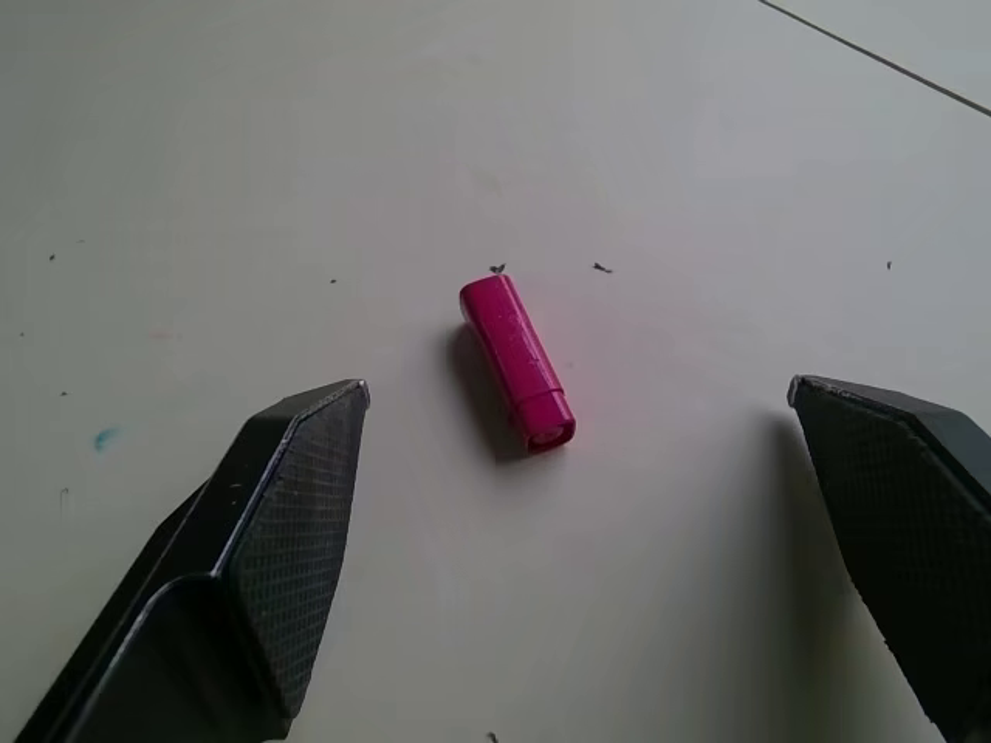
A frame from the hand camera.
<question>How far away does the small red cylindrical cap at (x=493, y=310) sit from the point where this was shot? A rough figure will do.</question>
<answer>Approximately 0.11 meters</answer>
